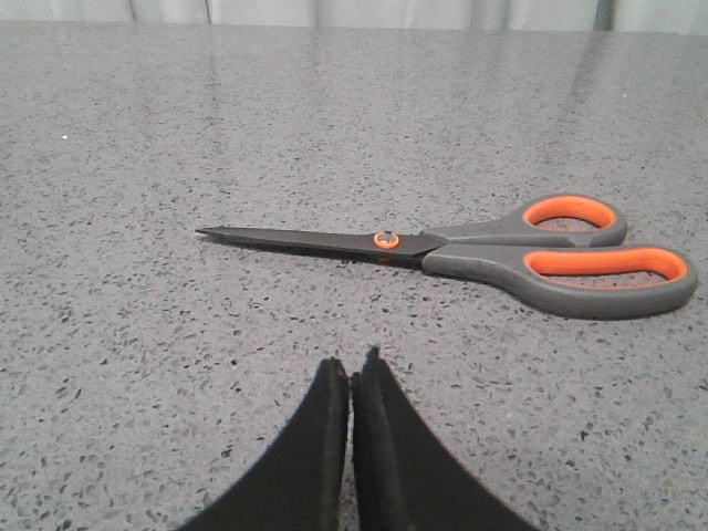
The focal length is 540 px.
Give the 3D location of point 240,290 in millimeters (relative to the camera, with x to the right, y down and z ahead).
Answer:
(-43, 18, 206)

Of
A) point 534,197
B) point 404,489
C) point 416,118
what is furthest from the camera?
point 416,118

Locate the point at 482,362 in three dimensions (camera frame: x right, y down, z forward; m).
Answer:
(0.042, 0.039, 0.180)

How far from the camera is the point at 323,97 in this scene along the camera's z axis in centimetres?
38.7

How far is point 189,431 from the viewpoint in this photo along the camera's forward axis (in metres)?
0.15

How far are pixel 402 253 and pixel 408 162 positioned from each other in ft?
0.33

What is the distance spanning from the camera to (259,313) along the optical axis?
19.6 cm

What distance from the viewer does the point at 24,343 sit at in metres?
0.18

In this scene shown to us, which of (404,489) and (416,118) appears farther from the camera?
(416,118)

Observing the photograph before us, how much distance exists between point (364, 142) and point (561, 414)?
20.3 cm

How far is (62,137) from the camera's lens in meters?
0.31

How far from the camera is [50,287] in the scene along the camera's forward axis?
0.21 meters

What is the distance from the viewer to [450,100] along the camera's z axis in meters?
0.39

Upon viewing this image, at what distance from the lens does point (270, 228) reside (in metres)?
0.24

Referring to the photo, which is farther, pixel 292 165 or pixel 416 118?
pixel 416 118

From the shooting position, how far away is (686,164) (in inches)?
12.34

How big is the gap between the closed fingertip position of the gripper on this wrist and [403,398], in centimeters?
2.4

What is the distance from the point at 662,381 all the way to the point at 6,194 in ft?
0.94

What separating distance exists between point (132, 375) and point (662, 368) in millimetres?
170

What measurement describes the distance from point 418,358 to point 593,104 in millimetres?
295

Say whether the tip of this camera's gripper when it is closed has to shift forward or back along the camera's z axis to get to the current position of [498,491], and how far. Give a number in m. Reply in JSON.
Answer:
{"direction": "forward", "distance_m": 0.026}

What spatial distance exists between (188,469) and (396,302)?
0.300 ft

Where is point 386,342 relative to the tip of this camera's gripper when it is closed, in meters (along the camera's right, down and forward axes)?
(0.011, 0.001, 0.070)

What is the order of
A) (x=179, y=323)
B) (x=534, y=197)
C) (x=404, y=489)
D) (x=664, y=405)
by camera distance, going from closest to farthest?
(x=404, y=489)
(x=664, y=405)
(x=179, y=323)
(x=534, y=197)

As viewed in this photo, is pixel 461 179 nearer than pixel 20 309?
No

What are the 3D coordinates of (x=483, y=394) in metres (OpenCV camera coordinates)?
(0.040, 0.046, 0.169)

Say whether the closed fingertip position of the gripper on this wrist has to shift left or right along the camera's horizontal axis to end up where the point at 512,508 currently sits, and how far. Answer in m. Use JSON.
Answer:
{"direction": "right", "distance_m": 0.040}
